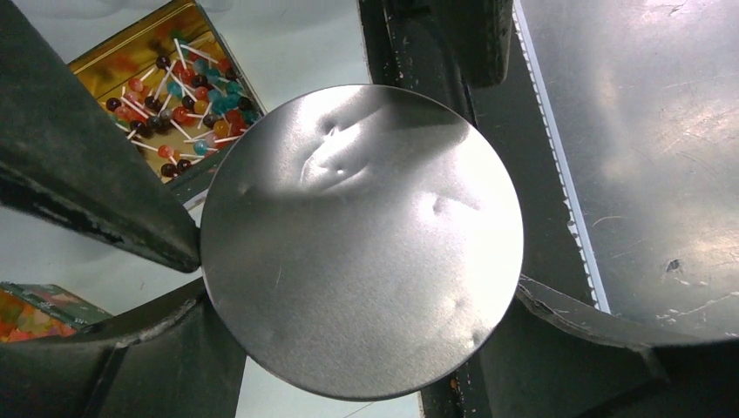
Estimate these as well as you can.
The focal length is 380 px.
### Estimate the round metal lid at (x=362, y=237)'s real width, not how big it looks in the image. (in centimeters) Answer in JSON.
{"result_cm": 8.1}

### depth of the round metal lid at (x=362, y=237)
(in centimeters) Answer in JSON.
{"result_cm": 9.4}

